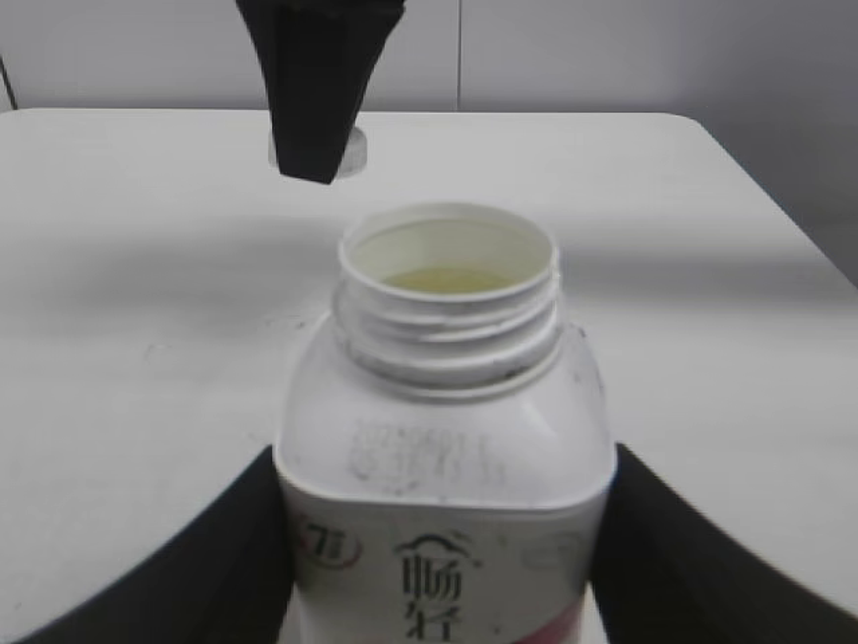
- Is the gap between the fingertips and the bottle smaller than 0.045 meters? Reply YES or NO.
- YES
